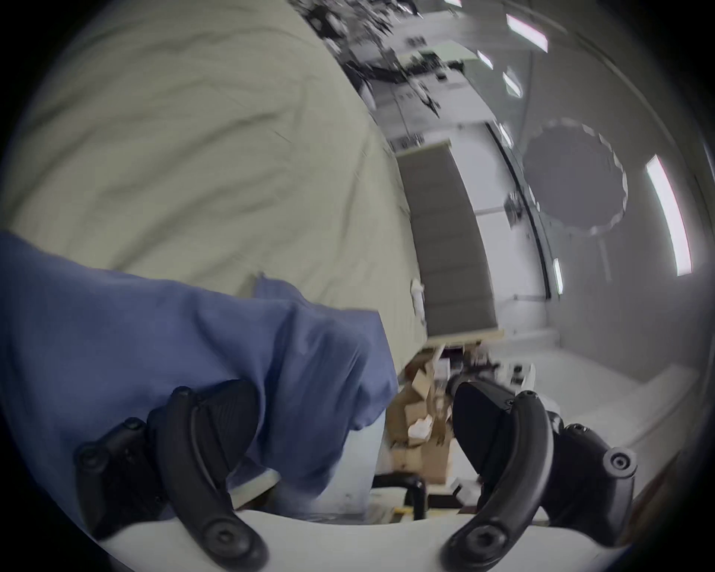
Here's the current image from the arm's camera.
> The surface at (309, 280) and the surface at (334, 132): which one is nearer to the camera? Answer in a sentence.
Depth-wise, of the surface at (309, 280) and the surface at (334, 132), the nearer is the surface at (309, 280).
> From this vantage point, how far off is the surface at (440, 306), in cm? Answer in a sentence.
From the lens, the surface at (440, 306) is about 98.8 centimeters away.
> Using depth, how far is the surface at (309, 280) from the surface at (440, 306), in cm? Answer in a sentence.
The surface at (309, 280) and the surface at (440, 306) sit about 89.1 centimeters from each other.
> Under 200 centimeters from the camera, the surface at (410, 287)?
Yes.
